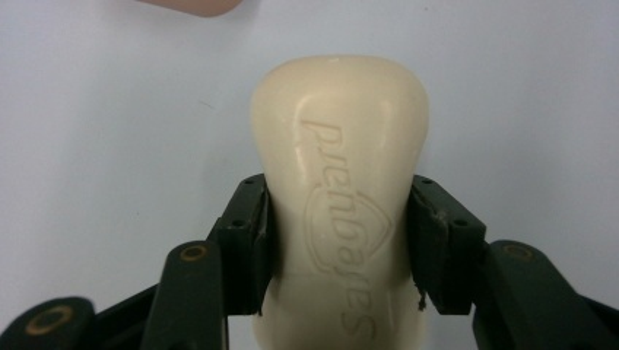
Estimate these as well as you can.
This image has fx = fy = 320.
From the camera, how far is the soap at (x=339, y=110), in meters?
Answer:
0.081 meters
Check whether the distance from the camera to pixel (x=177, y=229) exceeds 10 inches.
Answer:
no
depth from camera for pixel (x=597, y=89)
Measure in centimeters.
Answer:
14.0 centimeters
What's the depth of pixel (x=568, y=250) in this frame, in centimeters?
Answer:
13.9 centimeters
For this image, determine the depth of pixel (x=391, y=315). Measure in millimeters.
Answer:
82 millimeters
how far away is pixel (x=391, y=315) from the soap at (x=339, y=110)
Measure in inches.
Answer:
2.2 inches
